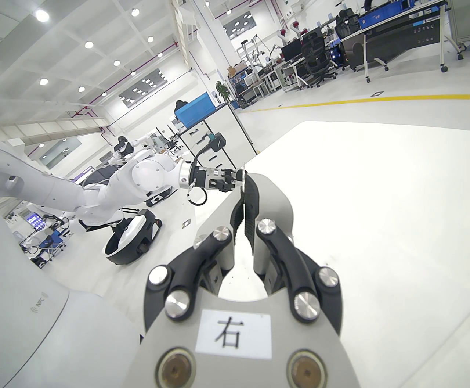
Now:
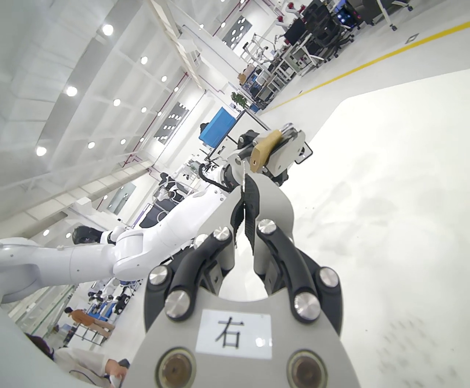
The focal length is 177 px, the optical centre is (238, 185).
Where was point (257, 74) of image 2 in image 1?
[247, 74]
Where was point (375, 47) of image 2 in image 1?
[347, 91]
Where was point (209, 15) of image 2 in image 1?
out of view
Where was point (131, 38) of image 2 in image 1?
out of view
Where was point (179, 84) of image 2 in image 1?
[165, 51]
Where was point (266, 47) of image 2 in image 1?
[263, 52]
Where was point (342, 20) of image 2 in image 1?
[333, 56]
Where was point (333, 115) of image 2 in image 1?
[291, 130]
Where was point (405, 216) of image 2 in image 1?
[305, 192]
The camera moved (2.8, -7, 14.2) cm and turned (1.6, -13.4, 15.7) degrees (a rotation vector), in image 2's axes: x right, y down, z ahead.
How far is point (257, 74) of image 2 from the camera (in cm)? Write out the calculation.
Same point in image 1: (247, 74)
Lens distortion: small
With the camera's turn undone = (247, 74) rotated by (-1.6, 13.4, -15.7) degrees = (258, 75)
Parallax in x = 258 − 257 = 1 px, too small to triangulate
Depth ≈ 556.3 cm
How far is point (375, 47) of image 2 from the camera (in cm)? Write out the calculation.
Same point in image 1: (347, 91)
Lens distortion: too large to triangulate
Depth ≈ 227.1 cm
